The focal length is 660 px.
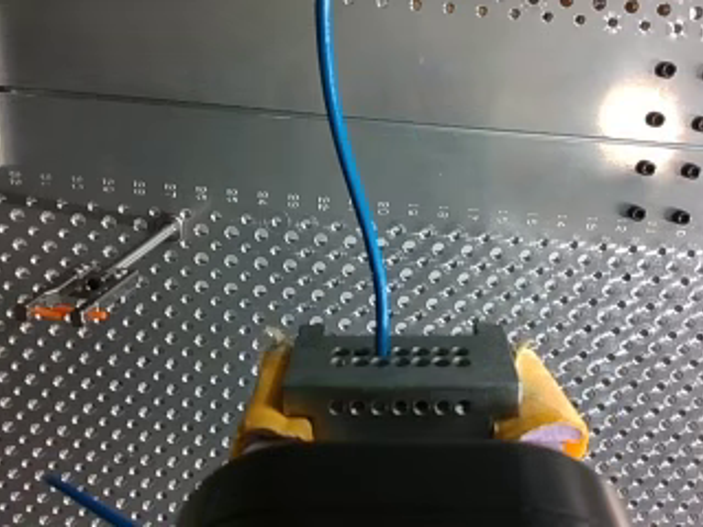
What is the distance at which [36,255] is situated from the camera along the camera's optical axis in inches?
18.16

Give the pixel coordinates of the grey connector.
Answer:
(400, 380)

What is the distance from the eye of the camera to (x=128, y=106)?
0.43m

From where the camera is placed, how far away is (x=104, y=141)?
0.44 meters

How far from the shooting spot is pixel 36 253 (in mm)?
460

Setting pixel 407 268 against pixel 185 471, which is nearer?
pixel 407 268

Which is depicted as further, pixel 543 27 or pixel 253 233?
pixel 253 233

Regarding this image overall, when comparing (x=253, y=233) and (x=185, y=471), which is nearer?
(x=253, y=233)

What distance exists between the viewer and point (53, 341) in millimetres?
479

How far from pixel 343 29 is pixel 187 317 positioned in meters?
0.22

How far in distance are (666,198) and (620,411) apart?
15.9cm

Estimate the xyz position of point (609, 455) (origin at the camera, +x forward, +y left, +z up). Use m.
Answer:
(0.485, -0.194, -0.145)

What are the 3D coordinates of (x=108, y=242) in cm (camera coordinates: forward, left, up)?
(45.6, 16.2, 1.4)

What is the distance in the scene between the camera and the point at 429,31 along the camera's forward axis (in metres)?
0.41

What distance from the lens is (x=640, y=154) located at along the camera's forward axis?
1.382 ft

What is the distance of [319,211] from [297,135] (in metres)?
0.05

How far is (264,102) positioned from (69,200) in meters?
0.15

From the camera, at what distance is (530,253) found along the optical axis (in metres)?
0.45
